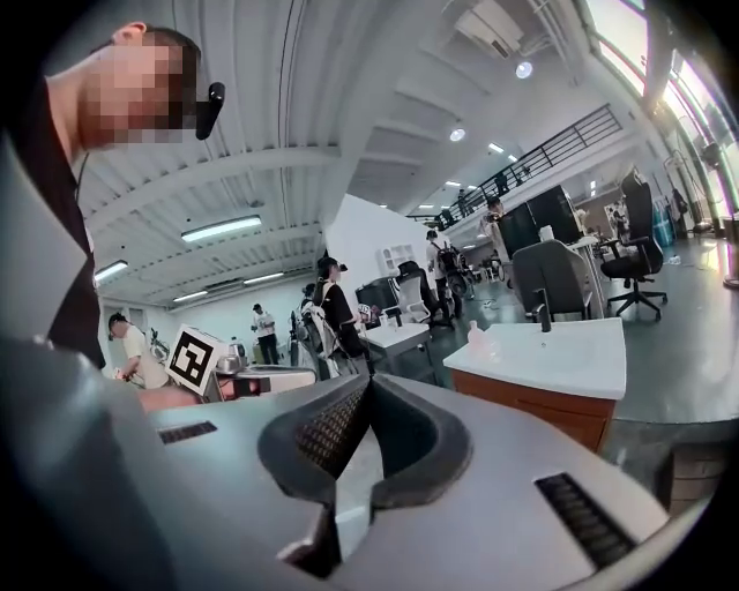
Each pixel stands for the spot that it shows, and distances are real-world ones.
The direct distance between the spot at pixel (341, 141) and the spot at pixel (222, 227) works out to 1.9 m.
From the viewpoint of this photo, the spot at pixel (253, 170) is 1.4 m away.
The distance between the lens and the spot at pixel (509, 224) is 1.5 m.
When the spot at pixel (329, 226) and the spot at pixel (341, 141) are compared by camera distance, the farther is the spot at pixel (329, 226).
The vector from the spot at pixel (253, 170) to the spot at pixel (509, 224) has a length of 2.8 m.
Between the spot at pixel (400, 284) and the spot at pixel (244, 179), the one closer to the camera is the spot at pixel (244, 179).
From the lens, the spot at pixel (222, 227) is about 1.9 m away.
